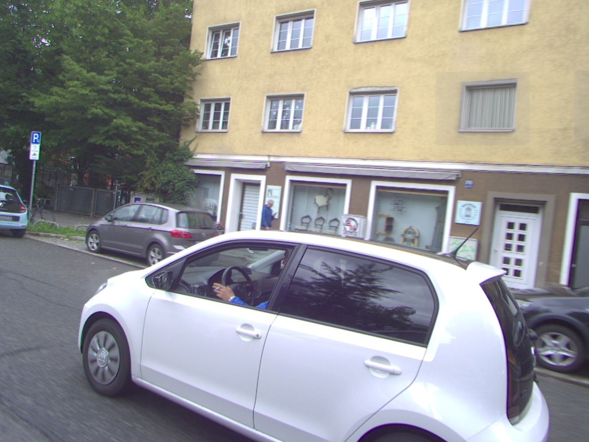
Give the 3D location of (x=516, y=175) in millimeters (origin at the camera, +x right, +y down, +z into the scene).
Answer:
(6413, -1276, 11957)

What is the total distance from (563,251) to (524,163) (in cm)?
256

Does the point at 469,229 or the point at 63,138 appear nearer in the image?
the point at 469,229

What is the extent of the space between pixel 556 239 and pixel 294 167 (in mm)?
8589

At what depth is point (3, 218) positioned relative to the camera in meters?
11.8

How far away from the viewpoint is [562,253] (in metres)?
11.3

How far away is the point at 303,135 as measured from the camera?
15.4m

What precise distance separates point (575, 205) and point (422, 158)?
4.32 m

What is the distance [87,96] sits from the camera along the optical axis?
15.5m

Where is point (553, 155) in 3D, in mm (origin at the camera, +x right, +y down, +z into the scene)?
(7201, -1759, 11535)

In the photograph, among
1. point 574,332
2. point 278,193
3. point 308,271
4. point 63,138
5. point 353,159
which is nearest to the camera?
point 308,271

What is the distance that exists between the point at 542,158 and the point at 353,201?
5.67 meters

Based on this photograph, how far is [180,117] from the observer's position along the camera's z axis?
57.8 feet

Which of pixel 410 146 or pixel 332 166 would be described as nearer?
pixel 410 146

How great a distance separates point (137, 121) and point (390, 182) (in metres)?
11.7

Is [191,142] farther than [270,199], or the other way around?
[191,142]

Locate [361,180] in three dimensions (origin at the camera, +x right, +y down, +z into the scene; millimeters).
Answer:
(2307, -1345, 14180)

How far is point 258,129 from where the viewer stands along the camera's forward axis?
1643cm

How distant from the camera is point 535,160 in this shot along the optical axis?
11.7 m

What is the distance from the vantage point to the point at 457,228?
41.5 ft

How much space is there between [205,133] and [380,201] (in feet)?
27.0

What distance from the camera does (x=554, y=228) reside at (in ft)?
37.5

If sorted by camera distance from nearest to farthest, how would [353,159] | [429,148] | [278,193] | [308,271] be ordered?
[308,271] < [429,148] < [353,159] < [278,193]
